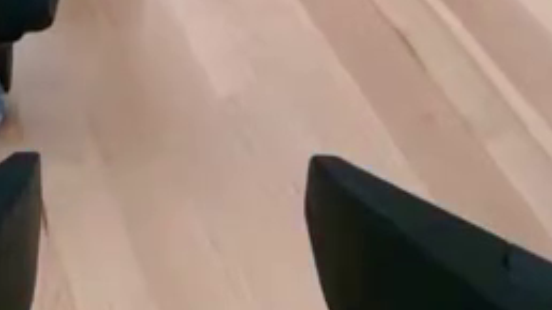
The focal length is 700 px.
Prompt: Is the surface at 28,285 further away from the camera than the surface at 390,97? Answer in JSON.
Response: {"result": false}

Prompt: Distance from the surface at 144,11 to the surface at 105,229? In inches, please. Answer in JSON.
Response: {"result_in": 7.4}

Prompt: Tell me the distance from the camera to the surface at 105,229. In inches, please. Answer in JSON.
Response: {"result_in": 18.1}

